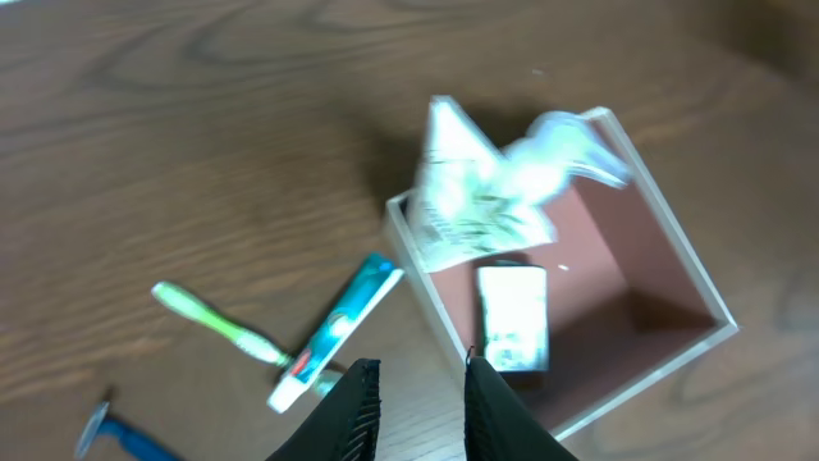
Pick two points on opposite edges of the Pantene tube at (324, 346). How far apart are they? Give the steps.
True size ≈ 15.2 cm
Endpoints: (277, 410), (388, 261)
Apparent size = √((388 - 277)² + (410 - 261)²) = 186 px
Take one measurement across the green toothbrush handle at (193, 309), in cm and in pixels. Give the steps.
True size ≈ 8.3 cm
Endpoints: (155, 286), (238, 336)
Apparent size = √((238 - 155)² + (336 - 286)²) = 97 px
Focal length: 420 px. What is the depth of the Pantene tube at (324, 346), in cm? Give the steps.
Distance from the camera = focal length · true size / apparent size = 420 · 15.2 / 186 = 34.3 cm
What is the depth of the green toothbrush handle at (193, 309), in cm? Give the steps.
Distance from the camera = focal length · true size / apparent size = 420 · 8.3 / 97 = 35.9 cm
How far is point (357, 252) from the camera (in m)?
0.375
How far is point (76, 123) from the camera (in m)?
0.372
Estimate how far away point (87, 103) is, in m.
0.377
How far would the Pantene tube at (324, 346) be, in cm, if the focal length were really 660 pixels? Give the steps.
Distance from the camera = focal length · true size / apparent size = 660 · 15.2 / 186 = 53.9 cm
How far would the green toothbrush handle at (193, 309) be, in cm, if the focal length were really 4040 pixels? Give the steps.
Distance from the camera = focal length · true size / apparent size = 4040 · 8.3 / 97 = 345.7 cm
